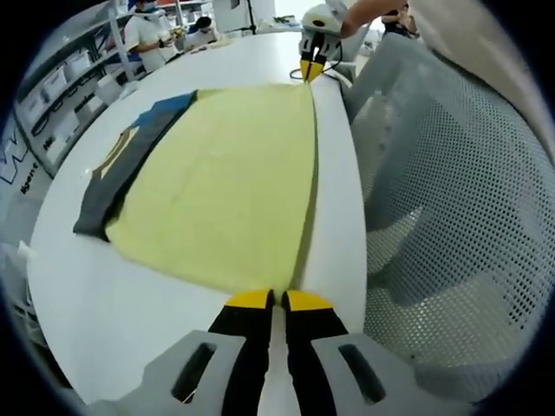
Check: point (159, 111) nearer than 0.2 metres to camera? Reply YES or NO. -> NO.
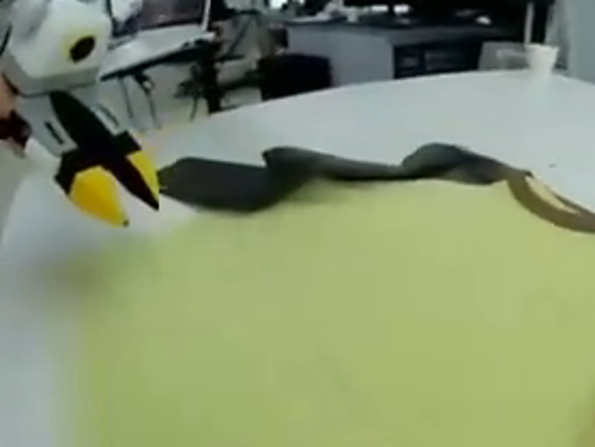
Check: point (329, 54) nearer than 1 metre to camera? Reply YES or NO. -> NO.
